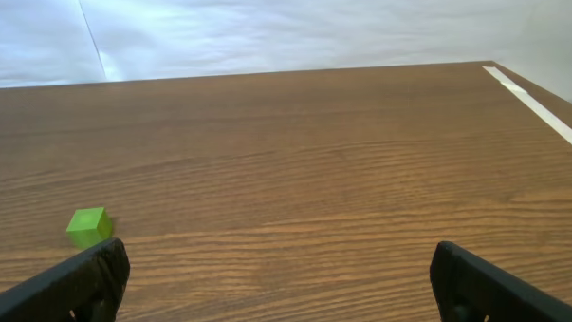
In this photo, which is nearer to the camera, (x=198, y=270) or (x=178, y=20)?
(x=198, y=270)

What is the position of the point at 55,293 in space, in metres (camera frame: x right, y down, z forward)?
(-0.053, 0.030, 0.069)

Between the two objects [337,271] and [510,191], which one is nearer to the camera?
[337,271]

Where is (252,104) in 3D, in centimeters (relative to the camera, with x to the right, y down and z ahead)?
(-5.5, -9.1, 50.8)

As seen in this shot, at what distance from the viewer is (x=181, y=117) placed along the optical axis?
47.4 cm

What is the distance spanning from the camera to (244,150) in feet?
1.345

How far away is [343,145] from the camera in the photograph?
41.9 centimetres

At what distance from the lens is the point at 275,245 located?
0.957 feet

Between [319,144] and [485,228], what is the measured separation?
20.8 centimetres

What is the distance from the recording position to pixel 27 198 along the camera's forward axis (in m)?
0.337

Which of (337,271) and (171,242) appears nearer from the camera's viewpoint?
(337,271)

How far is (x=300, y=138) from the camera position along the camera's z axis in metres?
0.433

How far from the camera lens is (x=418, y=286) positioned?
0.262m

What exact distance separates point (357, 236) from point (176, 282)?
0.170 m

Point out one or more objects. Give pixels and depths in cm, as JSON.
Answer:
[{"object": "pale strip", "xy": [535, 107], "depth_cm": 51.1}, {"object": "white sheet", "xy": [259, 30], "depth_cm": 56.0}]

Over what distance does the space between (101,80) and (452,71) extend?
68.0cm

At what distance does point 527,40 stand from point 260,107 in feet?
1.951

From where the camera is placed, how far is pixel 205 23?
1.761ft
